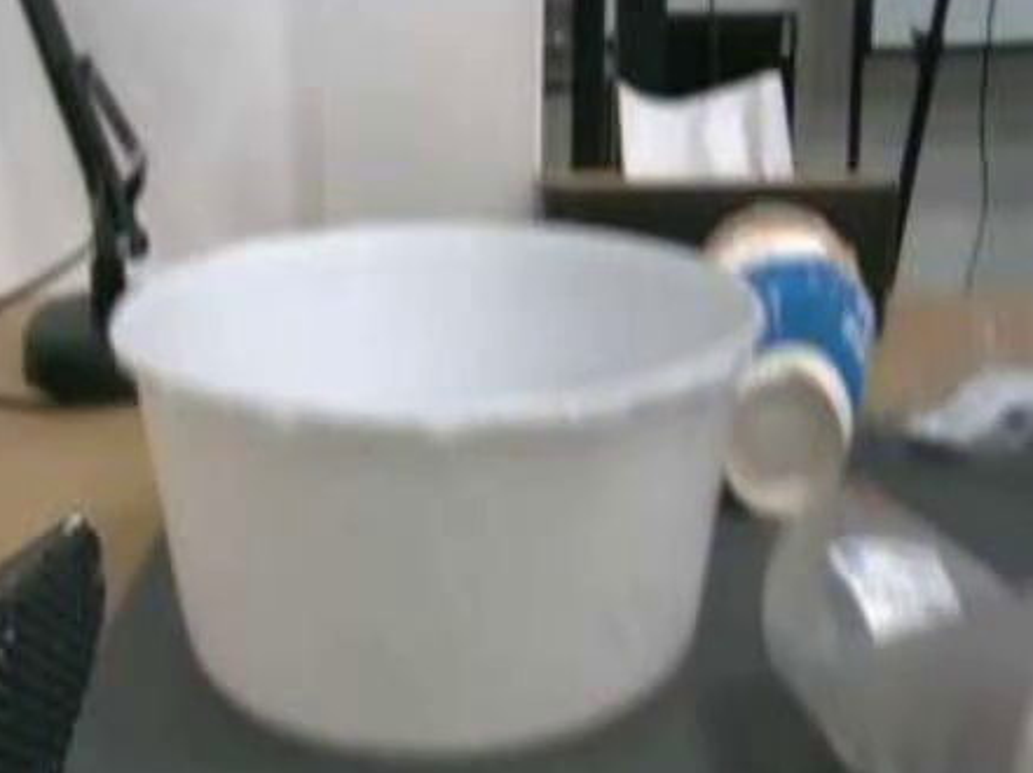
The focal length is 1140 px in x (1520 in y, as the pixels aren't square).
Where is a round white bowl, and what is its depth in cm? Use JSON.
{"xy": [434, 479], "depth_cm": 29.8}
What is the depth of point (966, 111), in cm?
273.5
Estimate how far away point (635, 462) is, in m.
0.319
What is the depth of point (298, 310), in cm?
47.4
